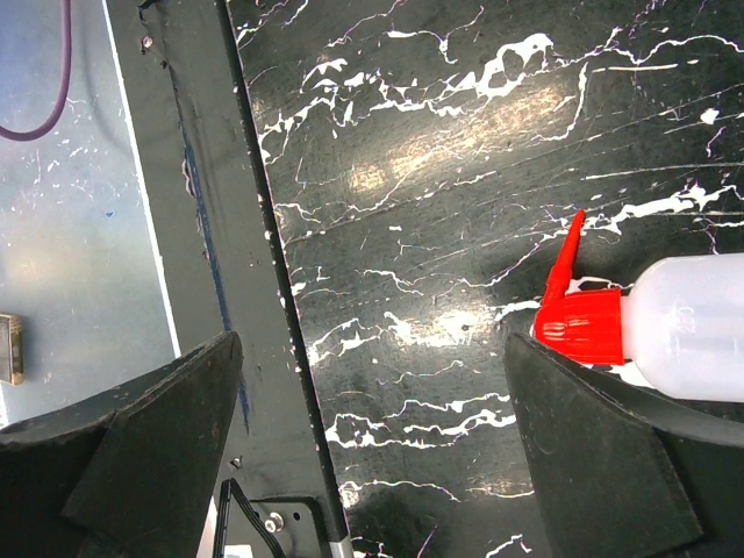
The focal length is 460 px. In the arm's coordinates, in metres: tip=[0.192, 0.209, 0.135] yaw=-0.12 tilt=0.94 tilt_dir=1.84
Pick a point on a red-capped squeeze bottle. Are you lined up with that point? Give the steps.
Red-capped squeeze bottle: pixel (678, 324)
Going straight down, the gripper lands at: (476, 310)
Error right in the picture ≈ 0.094 m
Error up in the picture ≈ 0.001 m
Picture right, in the arm's axes = (cos(yaw), sin(yaw)) = (cos(-0.12), sin(-0.12)) = (0.993, -0.120)
Picture up, in the arm's axes = (-sin(yaw), cos(yaw)) = (0.120, 0.993)
Move = error right * picture right + error up * picture up = 0.094 * (0.993, -0.120) + 0.001 * (0.120, 0.993) = (0.093, -0.010) m
Goal = tip + move = (0.192, 0.209) + (0.093, -0.010) = (0.285, 0.199) m
Length of the move = sqrt(0.093^2 + (-0.010)^2) = 0.094 m
Lined up (within 0.02 m)? 0.094 >= 0.02, so no
